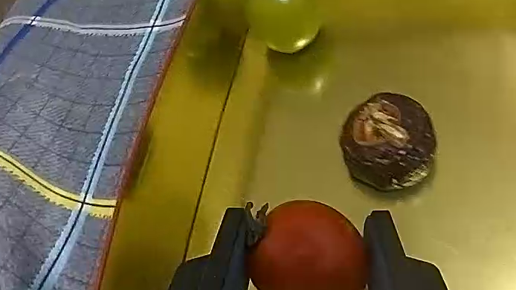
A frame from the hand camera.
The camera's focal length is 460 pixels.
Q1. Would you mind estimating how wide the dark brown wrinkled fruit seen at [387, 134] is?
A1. 3.3 centimetres

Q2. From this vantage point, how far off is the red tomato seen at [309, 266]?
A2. 10.0 centimetres

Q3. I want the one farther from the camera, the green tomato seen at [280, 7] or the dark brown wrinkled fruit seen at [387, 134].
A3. the green tomato

